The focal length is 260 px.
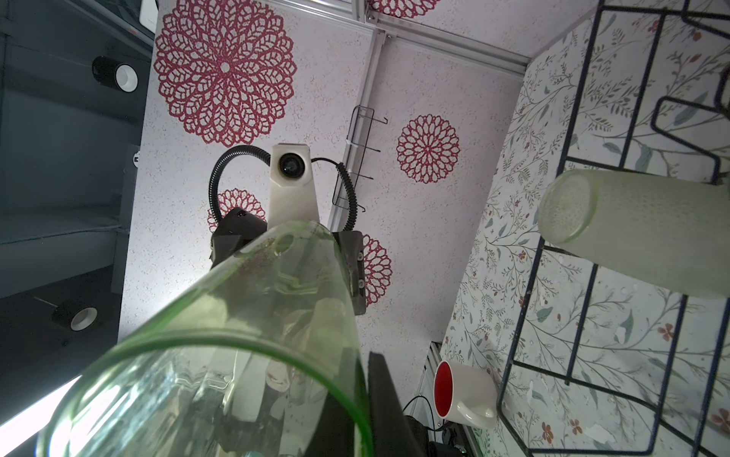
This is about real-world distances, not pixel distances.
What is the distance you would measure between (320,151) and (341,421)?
2.253 feet

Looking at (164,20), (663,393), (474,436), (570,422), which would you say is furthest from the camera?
(164,20)

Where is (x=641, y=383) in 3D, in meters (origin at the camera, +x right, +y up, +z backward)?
(0.262, -0.141, -0.238)

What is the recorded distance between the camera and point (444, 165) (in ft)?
2.28

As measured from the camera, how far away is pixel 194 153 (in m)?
0.71

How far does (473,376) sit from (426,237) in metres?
0.35

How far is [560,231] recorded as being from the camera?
0.644ft

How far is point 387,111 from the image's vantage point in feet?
2.24

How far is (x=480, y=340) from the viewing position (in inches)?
20.24

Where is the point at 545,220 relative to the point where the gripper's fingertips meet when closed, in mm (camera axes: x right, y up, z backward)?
(157, 52, -122)

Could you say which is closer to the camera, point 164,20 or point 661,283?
point 661,283

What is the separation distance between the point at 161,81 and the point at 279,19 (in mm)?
358

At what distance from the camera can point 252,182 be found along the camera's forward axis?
716mm

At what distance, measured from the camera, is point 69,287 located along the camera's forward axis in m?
2.05

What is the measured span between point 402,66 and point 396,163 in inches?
9.15

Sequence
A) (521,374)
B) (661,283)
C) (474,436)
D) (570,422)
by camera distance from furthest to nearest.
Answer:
(474,436), (521,374), (570,422), (661,283)

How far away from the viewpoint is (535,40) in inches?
22.17

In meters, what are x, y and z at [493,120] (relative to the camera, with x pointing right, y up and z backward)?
(0.350, 0.253, -0.680)

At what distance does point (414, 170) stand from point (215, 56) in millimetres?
604

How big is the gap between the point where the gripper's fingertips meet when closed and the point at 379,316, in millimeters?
691

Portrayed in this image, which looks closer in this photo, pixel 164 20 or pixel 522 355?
pixel 522 355

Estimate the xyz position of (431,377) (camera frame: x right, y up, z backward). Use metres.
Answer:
(0.188, -0.397, -0.695)

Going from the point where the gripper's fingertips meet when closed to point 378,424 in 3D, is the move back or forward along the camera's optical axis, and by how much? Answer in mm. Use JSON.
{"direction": "back", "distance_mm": 32}

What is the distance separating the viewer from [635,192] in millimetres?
171

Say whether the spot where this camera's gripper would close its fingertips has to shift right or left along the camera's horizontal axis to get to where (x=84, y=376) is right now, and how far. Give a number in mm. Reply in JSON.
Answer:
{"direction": "left", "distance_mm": 67}

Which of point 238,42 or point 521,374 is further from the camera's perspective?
point 238,42

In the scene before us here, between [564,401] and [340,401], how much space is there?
0.38 m
